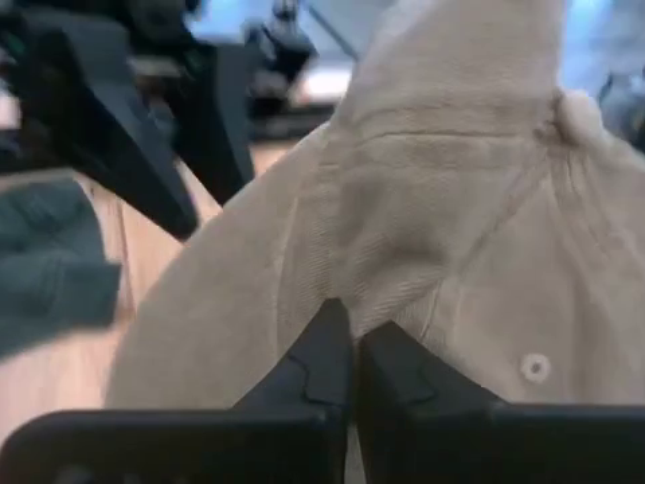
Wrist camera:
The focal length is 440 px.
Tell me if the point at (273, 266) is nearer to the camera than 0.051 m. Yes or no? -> No.
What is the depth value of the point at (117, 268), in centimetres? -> 36.4 cm.
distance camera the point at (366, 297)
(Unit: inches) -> 4.3 in.
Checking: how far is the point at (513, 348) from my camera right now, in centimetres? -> 11.7 cm.
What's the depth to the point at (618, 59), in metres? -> 3.336 m.
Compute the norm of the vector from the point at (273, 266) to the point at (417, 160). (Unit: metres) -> 0.048 m.
